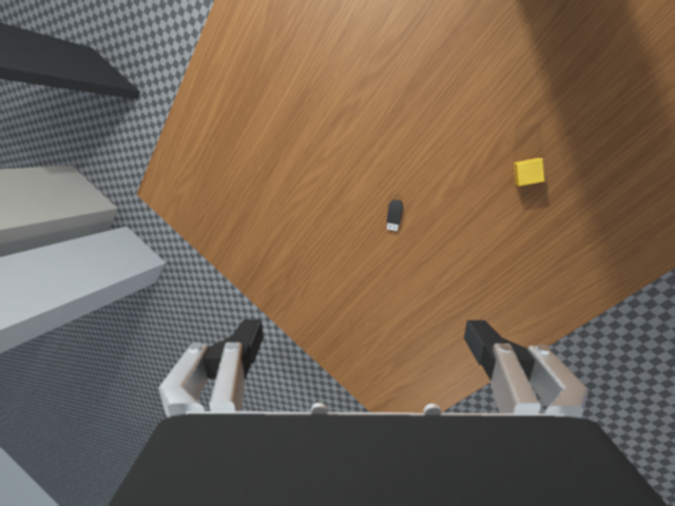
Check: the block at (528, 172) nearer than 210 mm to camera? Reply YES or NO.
NO
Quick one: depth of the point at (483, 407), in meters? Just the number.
1.253
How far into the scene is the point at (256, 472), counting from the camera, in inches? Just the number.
3.0
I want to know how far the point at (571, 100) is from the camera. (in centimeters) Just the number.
33.2
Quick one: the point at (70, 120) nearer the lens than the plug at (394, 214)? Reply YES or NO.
NO
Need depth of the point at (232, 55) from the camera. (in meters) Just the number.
0.436
